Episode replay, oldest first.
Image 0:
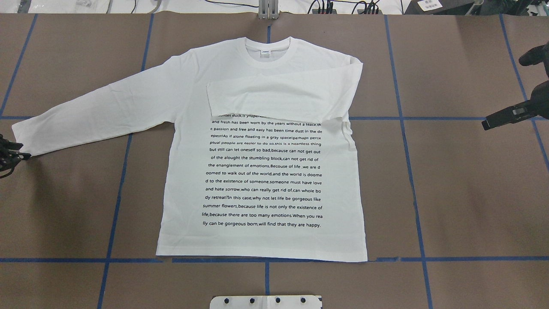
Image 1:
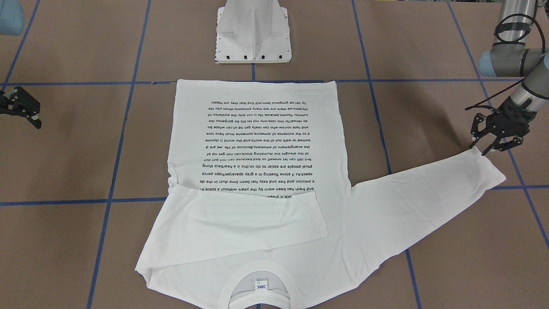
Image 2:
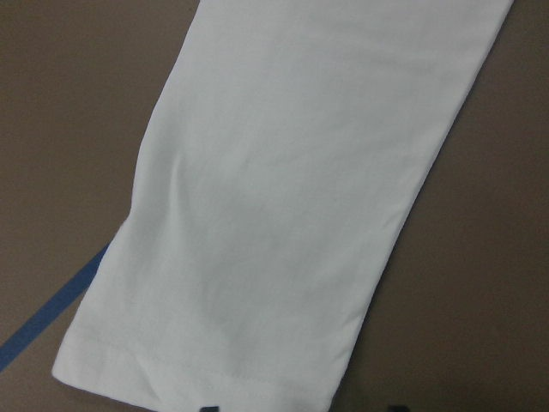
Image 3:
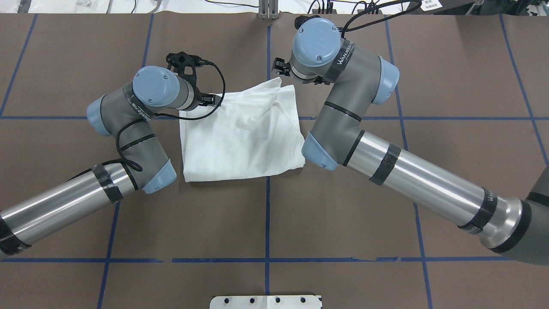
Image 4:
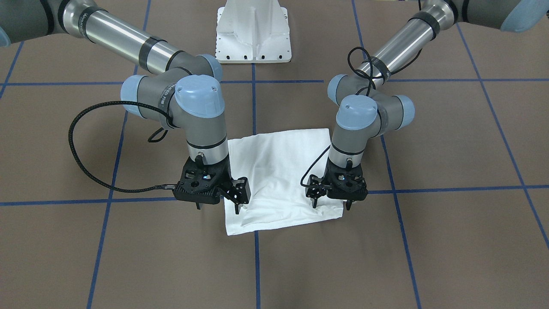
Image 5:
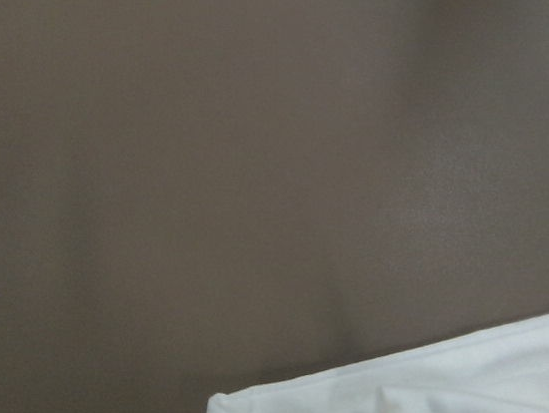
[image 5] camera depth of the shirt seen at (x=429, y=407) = 16.7 cm
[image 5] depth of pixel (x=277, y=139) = 22.1 cm
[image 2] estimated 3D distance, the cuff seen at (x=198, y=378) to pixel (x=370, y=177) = 12.5 cm
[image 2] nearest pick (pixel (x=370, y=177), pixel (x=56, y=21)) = pixel (x=370, y=177)
